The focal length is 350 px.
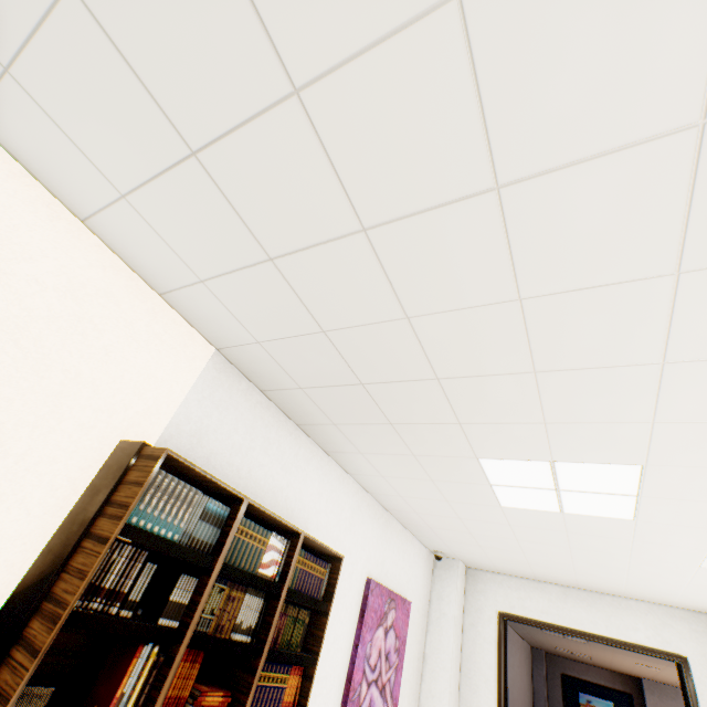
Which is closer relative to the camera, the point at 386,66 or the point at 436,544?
the point at 386,66

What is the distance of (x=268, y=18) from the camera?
98 centimetres

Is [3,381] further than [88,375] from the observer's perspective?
No

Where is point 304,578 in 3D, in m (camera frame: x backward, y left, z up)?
(-2.46, 0.34, -1.57)

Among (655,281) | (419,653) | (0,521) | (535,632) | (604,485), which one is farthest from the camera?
(535,632)

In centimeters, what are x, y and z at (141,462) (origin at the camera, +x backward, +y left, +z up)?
(-166, 99, -51)

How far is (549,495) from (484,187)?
8.67 feet

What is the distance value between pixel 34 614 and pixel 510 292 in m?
2.22

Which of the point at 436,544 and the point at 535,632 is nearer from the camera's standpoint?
the point at 436,544

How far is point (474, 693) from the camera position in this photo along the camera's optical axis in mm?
4656

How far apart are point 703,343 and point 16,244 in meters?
2.94

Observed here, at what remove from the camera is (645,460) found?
2133mm

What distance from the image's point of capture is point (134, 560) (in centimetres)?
155

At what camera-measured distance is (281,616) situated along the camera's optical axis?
223cm

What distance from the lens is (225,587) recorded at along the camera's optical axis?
1.92 metres

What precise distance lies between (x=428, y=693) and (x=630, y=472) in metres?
4.35

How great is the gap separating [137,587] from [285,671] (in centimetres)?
128

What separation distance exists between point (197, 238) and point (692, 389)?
94.4 inches

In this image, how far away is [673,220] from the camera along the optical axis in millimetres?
1106

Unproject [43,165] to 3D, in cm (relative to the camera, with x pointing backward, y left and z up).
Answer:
(-158, 138, 84)

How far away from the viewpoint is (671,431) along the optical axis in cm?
187

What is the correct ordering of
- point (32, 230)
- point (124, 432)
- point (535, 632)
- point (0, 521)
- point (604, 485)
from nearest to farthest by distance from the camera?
point (0, 521) → point (32, 230) → point (124, 432) → point (604, 485) → point (535, 632)

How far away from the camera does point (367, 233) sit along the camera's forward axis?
1424mm
